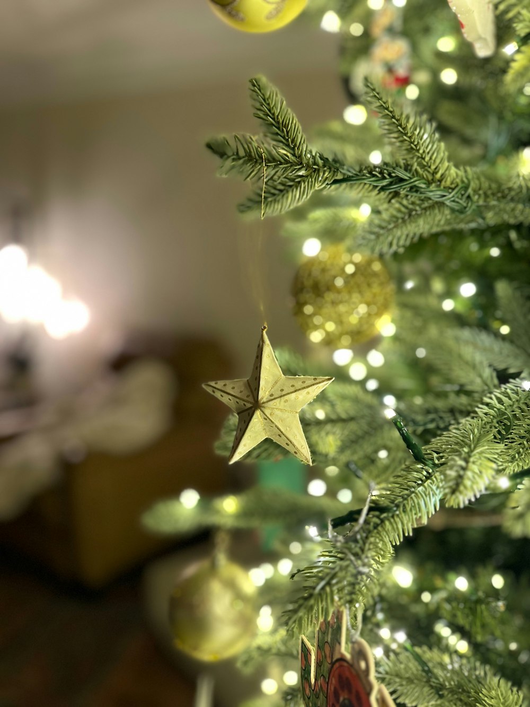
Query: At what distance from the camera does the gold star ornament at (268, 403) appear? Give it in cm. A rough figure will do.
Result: It's 41 cm away.
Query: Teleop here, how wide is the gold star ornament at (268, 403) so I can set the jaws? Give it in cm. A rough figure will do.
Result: Approximately 7 cm.
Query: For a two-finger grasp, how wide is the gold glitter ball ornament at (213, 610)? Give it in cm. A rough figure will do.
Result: About 6 cm.
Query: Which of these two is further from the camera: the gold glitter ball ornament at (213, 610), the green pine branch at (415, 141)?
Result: The gold glitter ball ornament, I'd say.
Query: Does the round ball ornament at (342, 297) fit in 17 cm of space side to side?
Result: Yep
